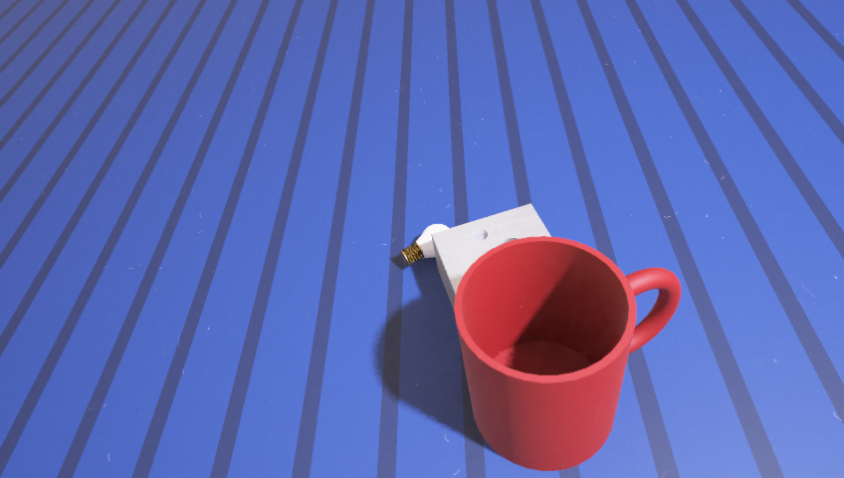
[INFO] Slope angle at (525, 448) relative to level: 90°
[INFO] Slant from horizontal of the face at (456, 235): 0°
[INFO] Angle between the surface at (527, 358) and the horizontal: 0°
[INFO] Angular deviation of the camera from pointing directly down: 43°
